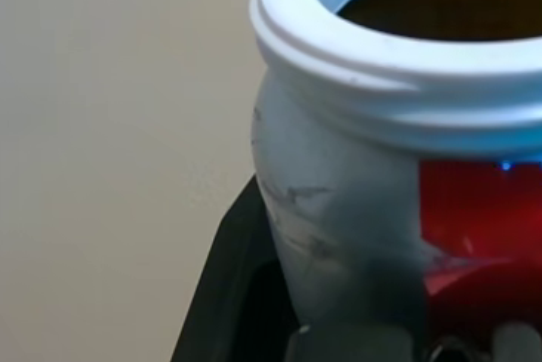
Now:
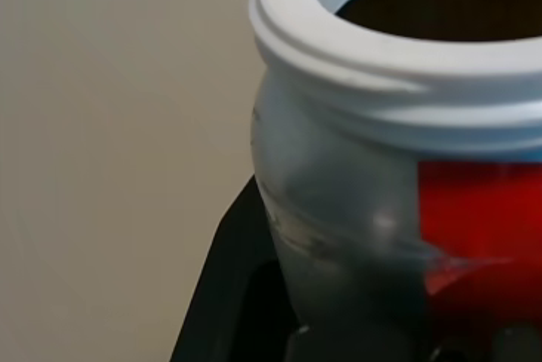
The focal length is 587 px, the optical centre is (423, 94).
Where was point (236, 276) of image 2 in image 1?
on the gripper
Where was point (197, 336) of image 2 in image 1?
on the gripper
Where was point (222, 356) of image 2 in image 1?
on the gripper
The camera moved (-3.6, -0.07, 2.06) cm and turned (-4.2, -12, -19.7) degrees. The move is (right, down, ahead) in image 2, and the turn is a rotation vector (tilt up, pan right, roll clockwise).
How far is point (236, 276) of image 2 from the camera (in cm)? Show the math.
Same point in image 1: it moves with the camera, so can't triangulate
Depth ≈ 8.1 cm
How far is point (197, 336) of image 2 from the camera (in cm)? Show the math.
Same point in image 1: it moves with the camera, so can't triangulate
Depth ≈ 7.4 cm
